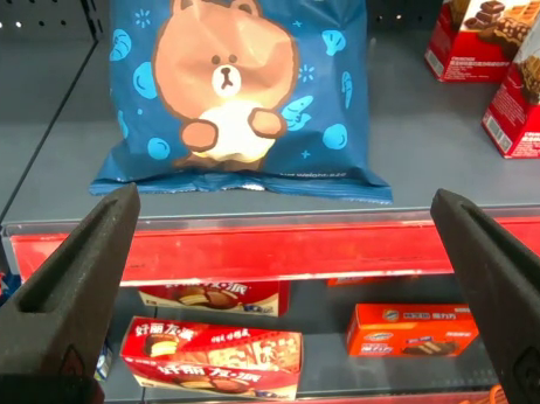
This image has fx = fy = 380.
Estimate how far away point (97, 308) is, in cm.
8.8
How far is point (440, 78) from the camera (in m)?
0.370
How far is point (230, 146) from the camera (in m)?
0.249
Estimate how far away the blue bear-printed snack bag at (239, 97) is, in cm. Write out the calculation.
Physical size ≈ 16.7 cm
Endpoints: (111, 93), (367, 101)
Size in pixels = √((367 - 111)² + (101 - 93)²) = 256 px
Depth = focal length · physical size / size in pixels = 380 · 16.7 / 256 = 24.8 cm
